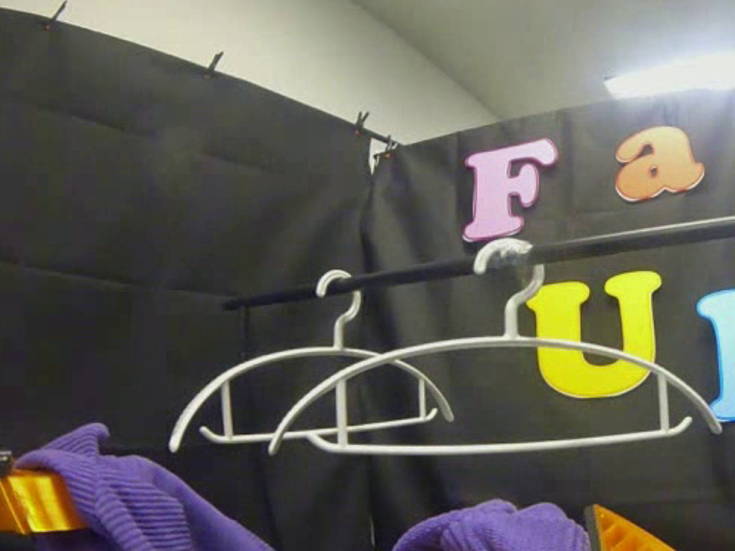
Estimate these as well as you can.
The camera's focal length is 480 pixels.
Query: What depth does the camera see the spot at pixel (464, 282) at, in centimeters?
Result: Looks like 117cm.
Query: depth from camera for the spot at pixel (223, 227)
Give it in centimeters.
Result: Roughly 113cm.
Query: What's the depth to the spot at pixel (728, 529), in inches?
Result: It's 22in away.
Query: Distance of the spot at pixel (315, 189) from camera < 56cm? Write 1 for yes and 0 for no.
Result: 0
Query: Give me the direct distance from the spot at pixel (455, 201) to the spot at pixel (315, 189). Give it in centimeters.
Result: Close to 42cm.
